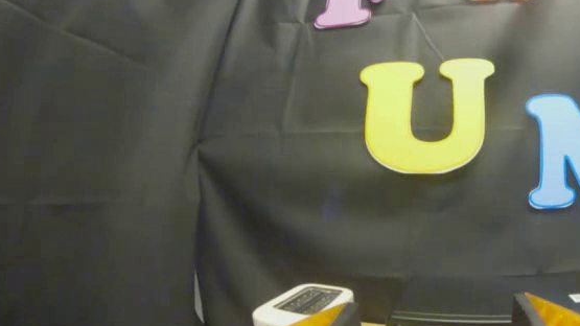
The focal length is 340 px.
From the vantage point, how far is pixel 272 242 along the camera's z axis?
3.011 feet

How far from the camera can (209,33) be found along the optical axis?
1045mm

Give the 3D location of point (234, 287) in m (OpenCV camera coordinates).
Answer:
(-0.198, 0.415, 0.953)

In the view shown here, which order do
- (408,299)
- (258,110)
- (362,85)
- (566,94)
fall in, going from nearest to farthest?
(408,299) → (566,94) → (362,85) → (258,110)

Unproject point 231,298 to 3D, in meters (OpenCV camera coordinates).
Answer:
(-0.216, 0.456, 0.956)

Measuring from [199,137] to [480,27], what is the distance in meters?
0.927

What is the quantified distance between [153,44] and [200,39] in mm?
191

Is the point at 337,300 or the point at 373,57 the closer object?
the point at 337,300

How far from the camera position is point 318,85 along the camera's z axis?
37.02 inches

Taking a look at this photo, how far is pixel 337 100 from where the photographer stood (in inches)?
35.36

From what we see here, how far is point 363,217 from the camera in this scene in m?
0.802

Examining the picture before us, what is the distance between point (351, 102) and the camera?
2.871 feet

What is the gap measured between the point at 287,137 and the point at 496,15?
28.46 inches

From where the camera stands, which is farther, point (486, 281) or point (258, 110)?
point (258, 110)

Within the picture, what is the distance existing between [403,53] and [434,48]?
8.7 centimetres

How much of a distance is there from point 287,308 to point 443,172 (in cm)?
49.3

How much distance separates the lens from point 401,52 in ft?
2.773

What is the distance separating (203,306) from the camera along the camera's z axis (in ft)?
3.297

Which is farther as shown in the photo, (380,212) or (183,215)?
(183,215)

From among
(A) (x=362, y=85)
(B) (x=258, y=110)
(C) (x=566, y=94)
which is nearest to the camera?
(C) (x=566, y=94)

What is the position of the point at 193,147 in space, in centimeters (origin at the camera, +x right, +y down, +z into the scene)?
(-30.1, -4.8, 100.1)

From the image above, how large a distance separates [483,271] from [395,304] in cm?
31.9

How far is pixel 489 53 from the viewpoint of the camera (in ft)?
2.371
